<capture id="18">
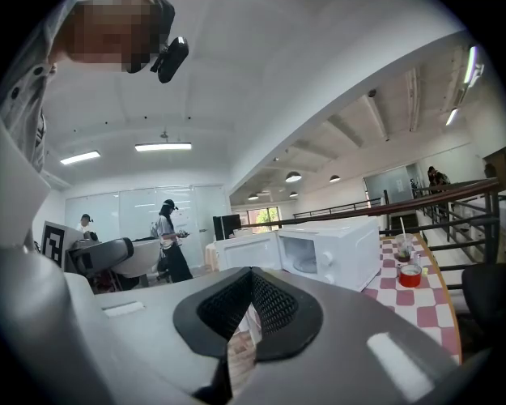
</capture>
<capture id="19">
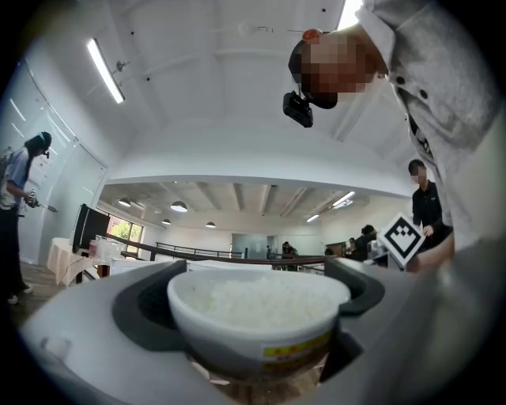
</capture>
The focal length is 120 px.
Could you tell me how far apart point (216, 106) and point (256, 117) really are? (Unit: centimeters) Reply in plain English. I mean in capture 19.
A string stretched from point (216, 106) to point (256, 117) would measure 88 cm.
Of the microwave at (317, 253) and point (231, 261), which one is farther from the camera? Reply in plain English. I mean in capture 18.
Of point (231, 261) and the microwave at (317, 253), the one farther from the camera is point (231, 261).
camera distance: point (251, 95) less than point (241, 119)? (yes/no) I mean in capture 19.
Yes
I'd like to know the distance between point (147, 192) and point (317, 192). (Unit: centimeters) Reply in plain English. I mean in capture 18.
The 3D distance between point (147, 192) and point (317, 192) comes to 774 cm.
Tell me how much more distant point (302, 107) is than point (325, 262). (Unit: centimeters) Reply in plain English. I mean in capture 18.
With point (325, 262) set to zero depth, point (302, 107) sits at 93 cm.
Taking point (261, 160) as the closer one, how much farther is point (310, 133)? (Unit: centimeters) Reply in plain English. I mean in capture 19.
The difference in camera distance, point (310, 133) minus point (261, 160), is 35 cm.
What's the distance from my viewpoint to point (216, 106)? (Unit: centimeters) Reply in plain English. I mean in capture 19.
The picture puts point (216, 106) at a depth of 202 cm.
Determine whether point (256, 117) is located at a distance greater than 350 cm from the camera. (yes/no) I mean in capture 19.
No
